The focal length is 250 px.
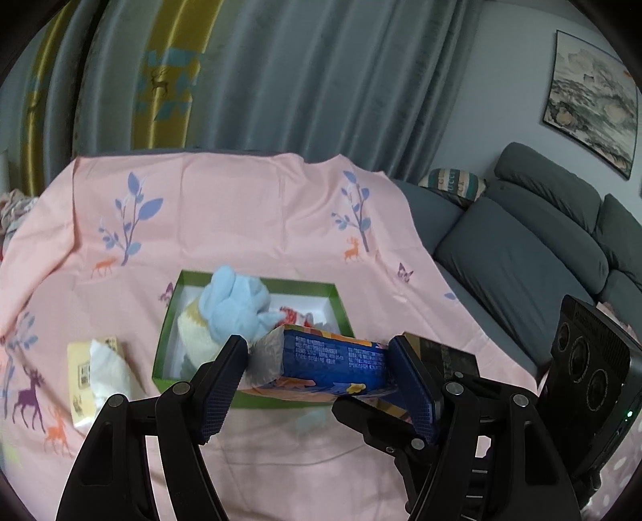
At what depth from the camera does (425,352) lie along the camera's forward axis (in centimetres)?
32.8

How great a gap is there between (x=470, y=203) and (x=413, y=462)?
1165mm

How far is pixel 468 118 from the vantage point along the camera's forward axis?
103.1 centimetres

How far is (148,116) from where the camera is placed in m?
0.571

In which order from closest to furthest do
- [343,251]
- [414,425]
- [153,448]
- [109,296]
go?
[414,425]
[153,448]
[109,296]
[343,251]

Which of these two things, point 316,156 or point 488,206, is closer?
point 488,206

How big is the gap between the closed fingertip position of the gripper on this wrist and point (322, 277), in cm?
42.8

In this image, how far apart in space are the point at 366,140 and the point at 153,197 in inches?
39.56

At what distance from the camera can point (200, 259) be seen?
19.50 inches

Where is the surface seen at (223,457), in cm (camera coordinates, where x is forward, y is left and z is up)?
(22.0, 11.4, -22.1)

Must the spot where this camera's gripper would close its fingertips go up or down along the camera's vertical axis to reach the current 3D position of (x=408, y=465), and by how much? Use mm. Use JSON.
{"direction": "down", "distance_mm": 46}

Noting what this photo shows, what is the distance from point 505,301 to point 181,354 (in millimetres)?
897

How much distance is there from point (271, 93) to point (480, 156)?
1132 millimetres

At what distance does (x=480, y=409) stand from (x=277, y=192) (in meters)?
0.586

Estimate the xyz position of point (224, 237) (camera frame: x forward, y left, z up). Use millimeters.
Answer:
(527, 213, 82)

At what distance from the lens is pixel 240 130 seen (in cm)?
80.6

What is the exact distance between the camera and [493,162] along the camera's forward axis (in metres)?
1.000

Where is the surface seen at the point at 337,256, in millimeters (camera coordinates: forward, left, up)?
(630, -48, 44)

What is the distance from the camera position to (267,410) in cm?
29.0

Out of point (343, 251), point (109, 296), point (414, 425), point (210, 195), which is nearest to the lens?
point (414, 425)

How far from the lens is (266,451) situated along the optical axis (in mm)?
244

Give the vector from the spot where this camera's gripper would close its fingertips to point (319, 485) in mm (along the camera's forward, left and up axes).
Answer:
(88, -1, -223)

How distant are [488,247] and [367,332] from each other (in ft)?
2.072

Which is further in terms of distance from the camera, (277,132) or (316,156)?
(316,156)

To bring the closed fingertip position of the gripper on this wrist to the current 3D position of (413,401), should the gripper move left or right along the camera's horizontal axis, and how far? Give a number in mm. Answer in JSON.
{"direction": "right", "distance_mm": 36}

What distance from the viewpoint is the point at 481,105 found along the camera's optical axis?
3.064 ft

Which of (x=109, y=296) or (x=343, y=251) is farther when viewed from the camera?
(x=343, y=251)
